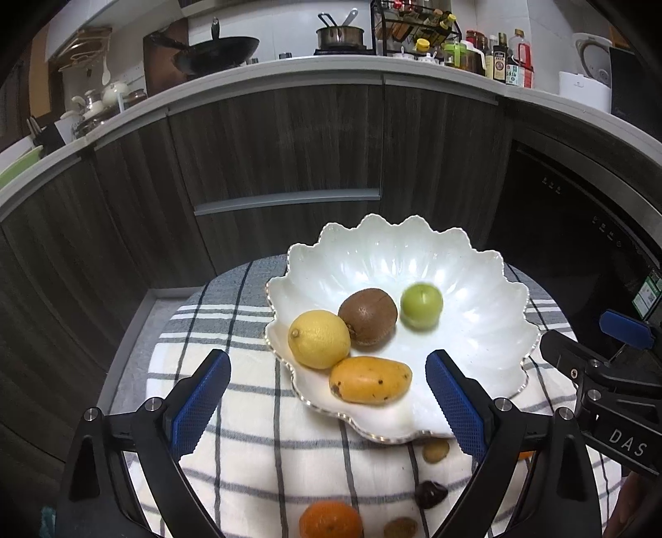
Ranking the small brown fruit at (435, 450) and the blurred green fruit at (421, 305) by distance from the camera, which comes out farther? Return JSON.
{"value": "blurred green fruit"}

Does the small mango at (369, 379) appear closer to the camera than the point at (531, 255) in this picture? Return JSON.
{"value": true}

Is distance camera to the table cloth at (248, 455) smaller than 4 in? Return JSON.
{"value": false}

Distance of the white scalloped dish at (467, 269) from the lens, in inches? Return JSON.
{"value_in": 11.8}

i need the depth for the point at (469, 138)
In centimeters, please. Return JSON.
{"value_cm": 57.5}

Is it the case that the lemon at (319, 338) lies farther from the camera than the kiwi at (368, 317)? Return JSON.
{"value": false}

